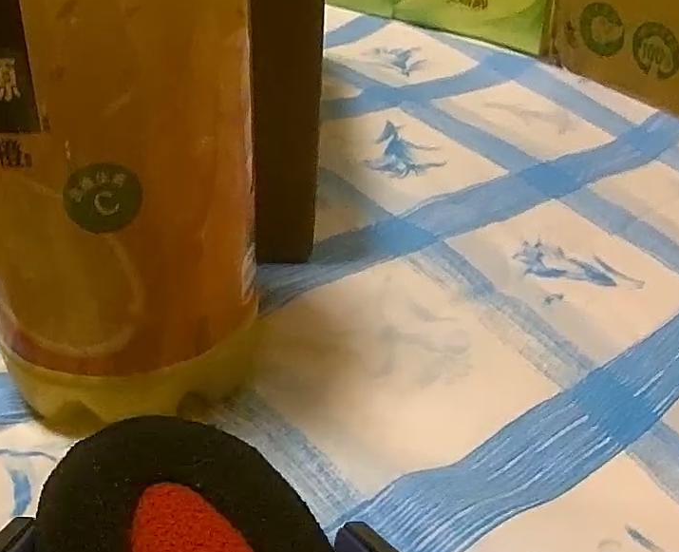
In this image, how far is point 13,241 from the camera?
163 millimetres

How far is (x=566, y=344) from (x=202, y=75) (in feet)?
0.527

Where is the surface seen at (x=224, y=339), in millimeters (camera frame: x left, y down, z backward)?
(33, 18, -203)

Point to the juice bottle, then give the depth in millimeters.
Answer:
[88, 88], 142 millimeters

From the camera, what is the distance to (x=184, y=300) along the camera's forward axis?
0.184m

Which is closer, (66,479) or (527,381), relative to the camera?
(66,479)

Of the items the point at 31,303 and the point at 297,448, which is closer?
the point at 31,303

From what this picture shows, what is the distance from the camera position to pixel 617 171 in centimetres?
37.1

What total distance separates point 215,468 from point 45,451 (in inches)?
2.99

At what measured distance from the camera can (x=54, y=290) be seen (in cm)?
16.9

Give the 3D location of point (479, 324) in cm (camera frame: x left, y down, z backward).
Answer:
(-5.1, 1.6, -25.3)

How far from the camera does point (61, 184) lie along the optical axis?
0.152 m

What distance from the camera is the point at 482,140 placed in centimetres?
38.5

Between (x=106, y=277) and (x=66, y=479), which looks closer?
(x=66, y=479)

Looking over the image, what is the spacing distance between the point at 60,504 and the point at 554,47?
1.687ft

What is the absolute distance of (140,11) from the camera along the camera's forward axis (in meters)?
0.138

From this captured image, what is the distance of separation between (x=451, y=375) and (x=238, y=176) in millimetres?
97

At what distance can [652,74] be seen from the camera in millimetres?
464
